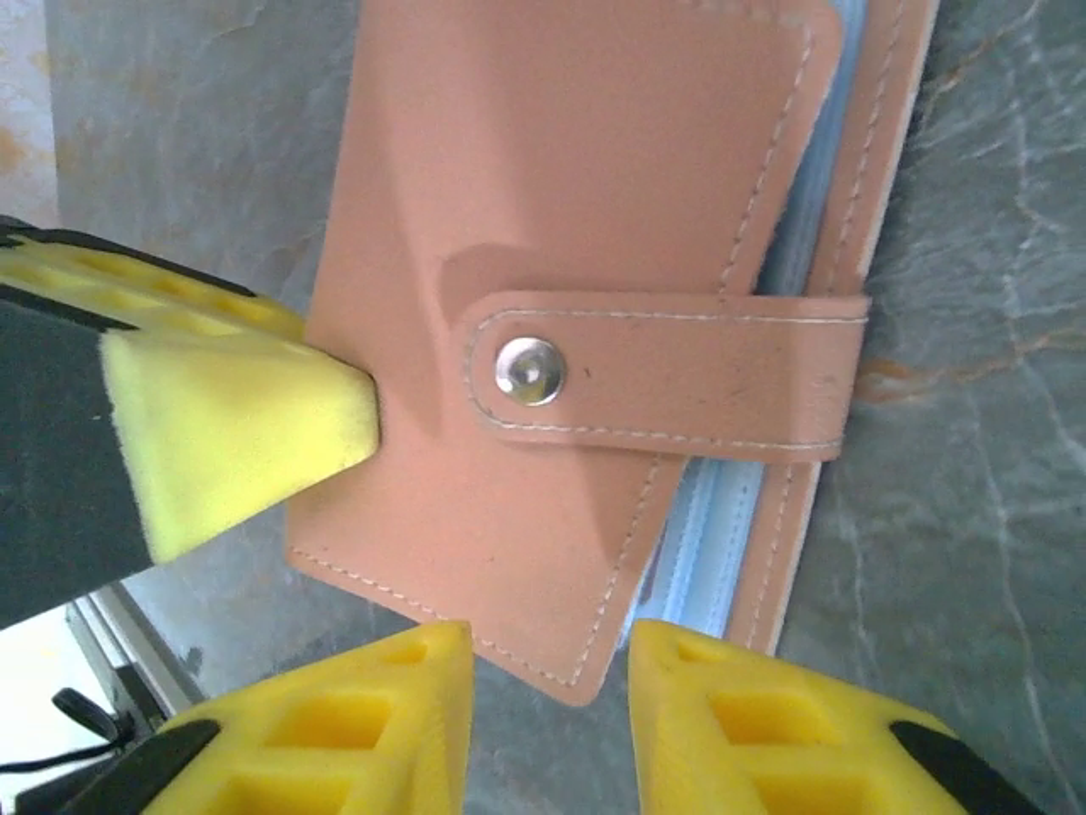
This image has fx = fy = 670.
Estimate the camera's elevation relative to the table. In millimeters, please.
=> 94 millimetres.
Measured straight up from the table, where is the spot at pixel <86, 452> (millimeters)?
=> 76 millimetres.
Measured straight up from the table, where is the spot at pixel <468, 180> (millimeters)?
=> 32 millimetres.
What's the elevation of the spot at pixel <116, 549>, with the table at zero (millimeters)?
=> 73 millimetres.
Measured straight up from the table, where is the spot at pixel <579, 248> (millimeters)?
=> 25 millimetres.
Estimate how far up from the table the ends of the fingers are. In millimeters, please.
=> 31 millimetres.
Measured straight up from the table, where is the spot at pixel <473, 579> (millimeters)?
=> 27 millimetres.
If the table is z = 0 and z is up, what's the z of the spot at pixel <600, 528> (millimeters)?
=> 21 millimetres.
